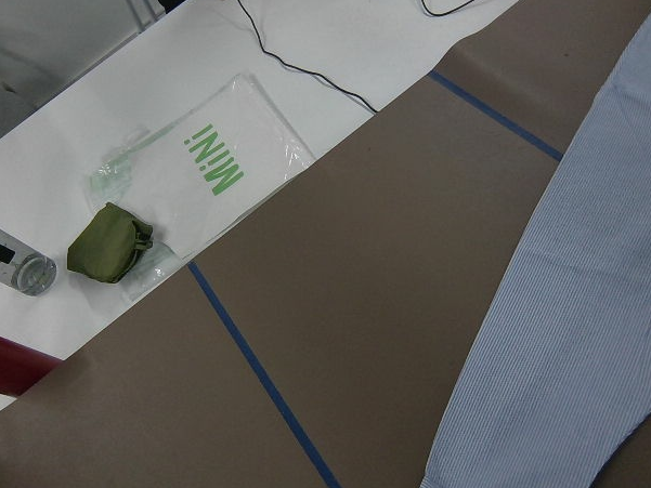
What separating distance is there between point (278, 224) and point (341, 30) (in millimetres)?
479

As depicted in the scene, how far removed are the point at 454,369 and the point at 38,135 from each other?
968 mm

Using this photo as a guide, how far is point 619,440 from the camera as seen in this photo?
0.41 metres

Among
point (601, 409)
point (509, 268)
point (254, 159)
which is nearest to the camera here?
point (601, 409)

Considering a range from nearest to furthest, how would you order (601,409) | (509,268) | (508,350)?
(601,409)
(508,350)
(509,268)

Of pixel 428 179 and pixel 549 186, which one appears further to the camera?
pixel 428 179

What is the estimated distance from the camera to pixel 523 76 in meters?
0.62

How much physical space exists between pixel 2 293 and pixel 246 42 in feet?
2.07

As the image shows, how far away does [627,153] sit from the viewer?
533 mm

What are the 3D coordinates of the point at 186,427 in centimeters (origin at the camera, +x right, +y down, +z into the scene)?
(-14.7, 19.6, 53.3)

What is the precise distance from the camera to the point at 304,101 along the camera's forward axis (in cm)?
86.2

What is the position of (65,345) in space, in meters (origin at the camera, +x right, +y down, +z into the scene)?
(-0.391, 0.153, 0.757)

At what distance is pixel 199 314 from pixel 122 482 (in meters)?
0.19

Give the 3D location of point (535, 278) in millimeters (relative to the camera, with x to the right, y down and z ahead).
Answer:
(209, 35, 500)

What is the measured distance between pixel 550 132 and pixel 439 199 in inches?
5.81

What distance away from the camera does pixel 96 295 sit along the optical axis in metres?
0.78

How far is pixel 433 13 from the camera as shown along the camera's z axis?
2.870ft

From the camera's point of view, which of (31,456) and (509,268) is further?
(31,456)

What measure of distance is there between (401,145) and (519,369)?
0.987 ft

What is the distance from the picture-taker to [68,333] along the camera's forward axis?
0.77 m

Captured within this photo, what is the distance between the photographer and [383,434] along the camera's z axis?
472 millimetres

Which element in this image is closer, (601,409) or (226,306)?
(601,409)

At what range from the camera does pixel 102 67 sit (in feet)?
3.57
